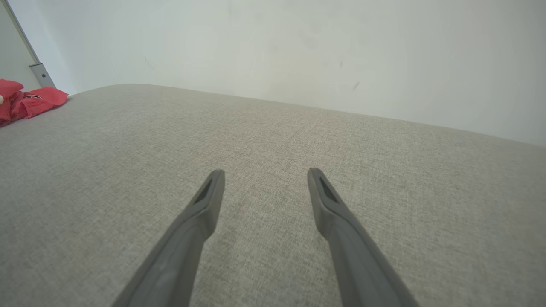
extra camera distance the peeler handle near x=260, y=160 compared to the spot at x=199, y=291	not visible
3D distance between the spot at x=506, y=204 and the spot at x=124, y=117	36.4 centimeters
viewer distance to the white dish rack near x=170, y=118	not in the image
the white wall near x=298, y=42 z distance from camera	39.2 centimeters
